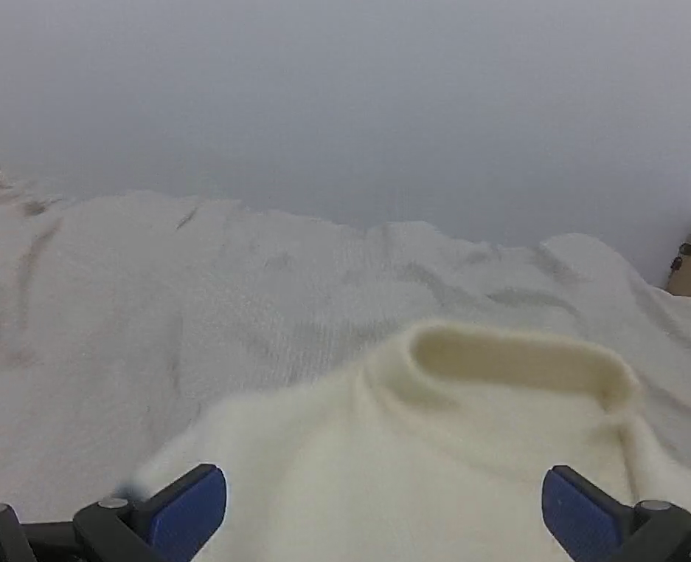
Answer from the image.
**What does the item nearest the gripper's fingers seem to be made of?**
Soft knit or fleecy fabric

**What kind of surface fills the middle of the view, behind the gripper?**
A rumpled, light grey cloth

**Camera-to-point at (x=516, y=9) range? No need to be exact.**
The point at (x=516, y=9) lies at roughly 0.85 meters from the camera.

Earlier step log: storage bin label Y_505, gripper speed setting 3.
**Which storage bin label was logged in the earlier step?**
The storage bin label logged was Y_505.

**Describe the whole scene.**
A cream, soft-looking garment with a raised, folded collar lies in front of a wrinkled light grey cloth. A plain pale grey wall fills the background, and a small brownish object is partly visible at the right edge. Two dark gripper fingers with blue pads reach in from the bottom corners.

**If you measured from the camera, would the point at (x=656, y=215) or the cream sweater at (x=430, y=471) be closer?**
Out of the point at (x=656, y=215) and the cream sweater at (x=430, y=471), closest to the camera is the cream sweater at (x=430, y=471).

